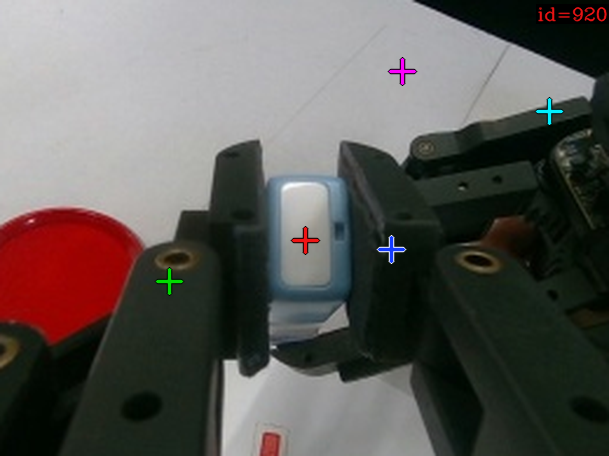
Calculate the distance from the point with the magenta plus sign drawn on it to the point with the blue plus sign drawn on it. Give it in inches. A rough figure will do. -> Around 13 in, point to point.
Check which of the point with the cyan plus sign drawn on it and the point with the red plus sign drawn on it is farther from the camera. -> The point with the cyan plus sign drawn on it is further away.
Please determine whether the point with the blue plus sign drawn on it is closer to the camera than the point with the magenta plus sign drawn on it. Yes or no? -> Yes
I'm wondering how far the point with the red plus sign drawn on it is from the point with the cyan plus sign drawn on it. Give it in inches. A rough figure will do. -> Straight line: 4 in.
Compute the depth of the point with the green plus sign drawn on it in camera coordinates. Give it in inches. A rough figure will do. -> The camera is 3 in from the point with the green plus sign drawn on it.
